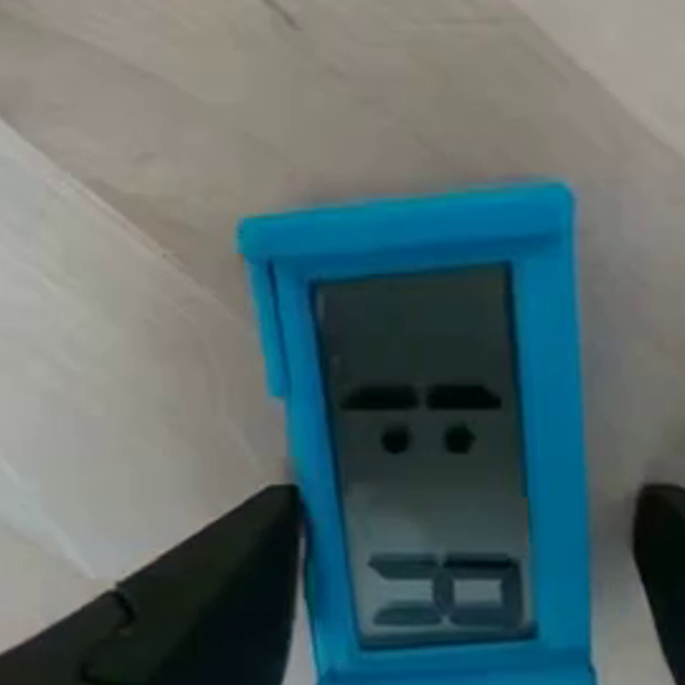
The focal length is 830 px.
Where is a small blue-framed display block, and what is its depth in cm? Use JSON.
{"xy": [493, 224], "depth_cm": 8.1}
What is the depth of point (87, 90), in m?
0.10
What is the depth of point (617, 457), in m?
0.10
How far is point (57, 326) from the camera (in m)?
0.10
